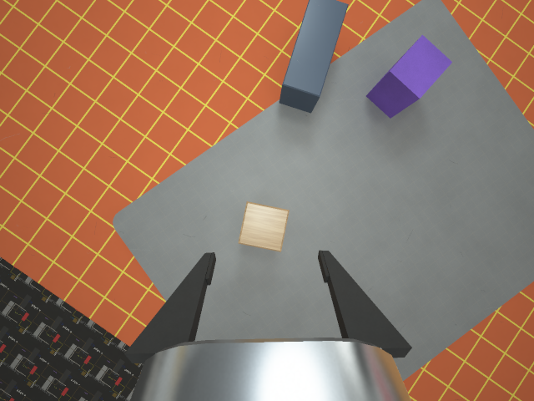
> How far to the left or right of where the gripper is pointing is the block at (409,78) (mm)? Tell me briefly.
130 mm right or so.
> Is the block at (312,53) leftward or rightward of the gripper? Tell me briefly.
The block at (312,53)? right.
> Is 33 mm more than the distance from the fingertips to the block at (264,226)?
No.
